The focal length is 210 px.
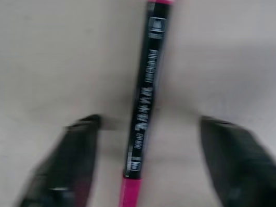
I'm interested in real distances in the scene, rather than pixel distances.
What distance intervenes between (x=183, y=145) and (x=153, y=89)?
3.5cm

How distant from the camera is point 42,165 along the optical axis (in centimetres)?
6.6

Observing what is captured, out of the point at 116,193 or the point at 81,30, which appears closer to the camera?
the point at 81,30

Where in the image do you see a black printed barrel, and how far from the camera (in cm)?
(144,106), 9.0 cm

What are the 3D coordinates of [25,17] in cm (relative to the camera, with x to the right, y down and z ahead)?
(-4.5, -3.4, 8.0)

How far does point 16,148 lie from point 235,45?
113 millimetres

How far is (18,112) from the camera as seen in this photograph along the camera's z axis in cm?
9.4

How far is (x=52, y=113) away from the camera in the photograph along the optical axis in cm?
9.5

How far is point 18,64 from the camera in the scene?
0.285 ft

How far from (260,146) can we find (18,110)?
0.100m

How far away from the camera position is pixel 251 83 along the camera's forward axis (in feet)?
0.315

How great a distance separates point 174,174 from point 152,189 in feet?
0.049

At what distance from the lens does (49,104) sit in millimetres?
93

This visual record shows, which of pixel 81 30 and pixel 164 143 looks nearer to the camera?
pixel 81 30

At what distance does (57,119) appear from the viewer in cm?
9.6

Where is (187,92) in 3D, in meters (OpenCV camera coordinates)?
(0.023, -0.005, 0.096)

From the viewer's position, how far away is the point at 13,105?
93 mm
